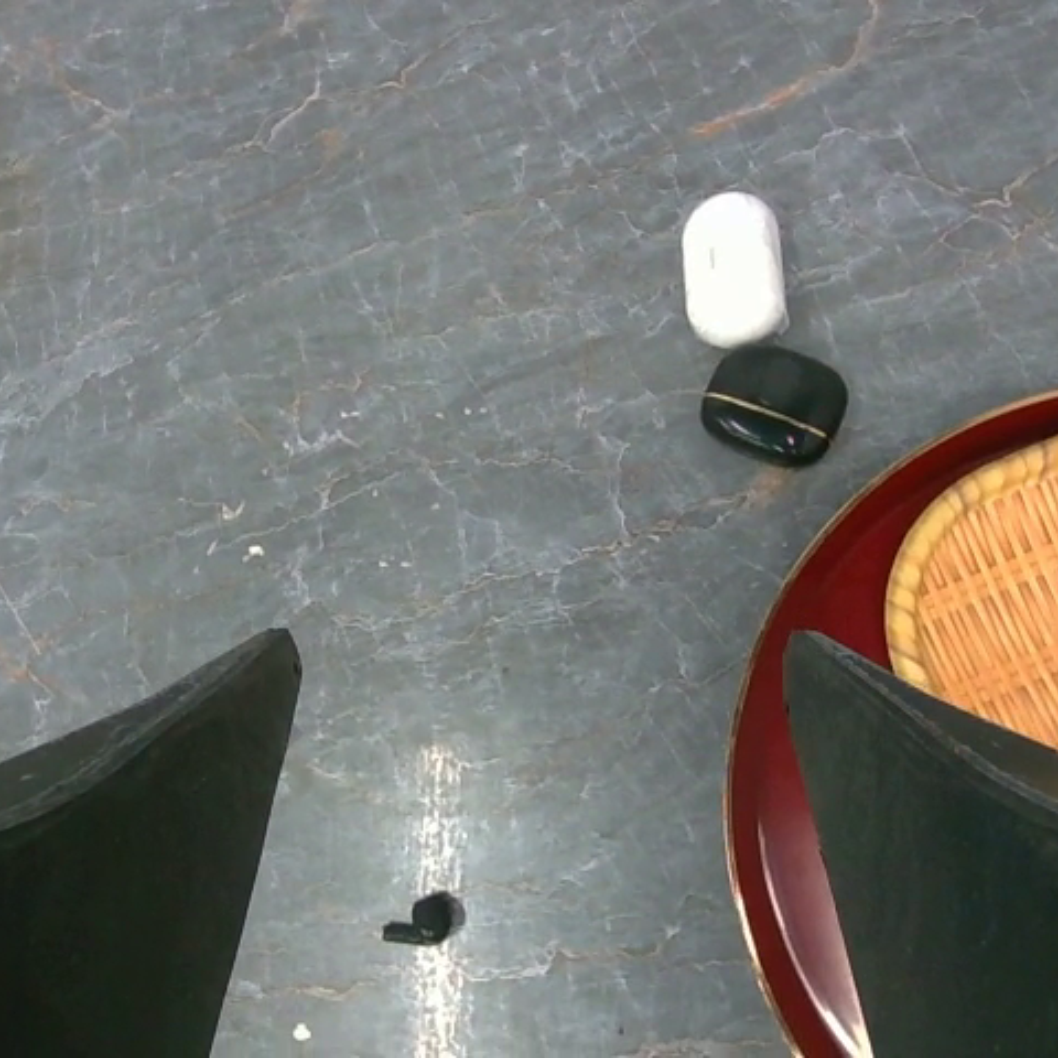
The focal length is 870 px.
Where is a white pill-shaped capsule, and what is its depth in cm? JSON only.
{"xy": [737, 303], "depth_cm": 34.4}
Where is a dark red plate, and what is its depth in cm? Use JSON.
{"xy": [834, 589], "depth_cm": 32.2}
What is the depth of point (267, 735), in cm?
13.4
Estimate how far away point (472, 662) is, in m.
0.362
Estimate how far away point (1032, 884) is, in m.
0.073
